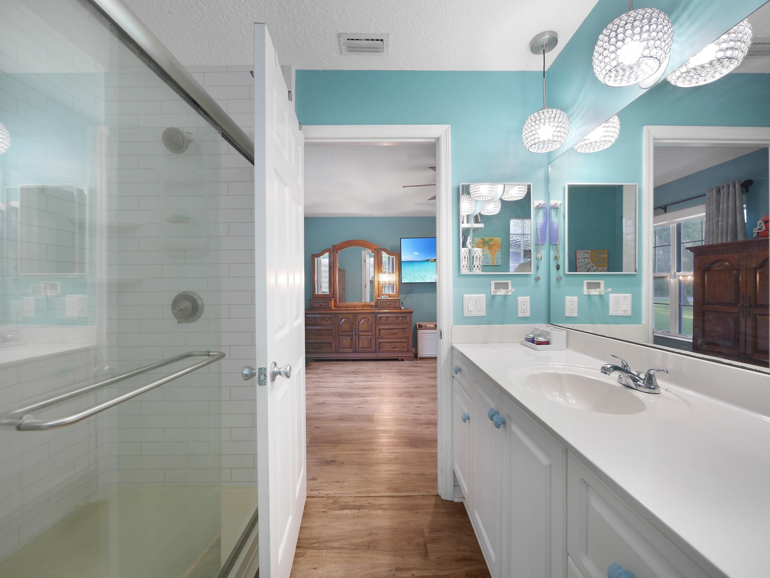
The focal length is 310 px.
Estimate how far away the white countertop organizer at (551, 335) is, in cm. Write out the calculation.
Edge pixels: (520, 341), (566, 341)
Physical span ≈ 24.7 cm
Span in the image = 566 - 520 = 46 px
Distance from the camera = focal length × physical span / span in the image = 310 × 24.7 / 46 = 166.5 cm
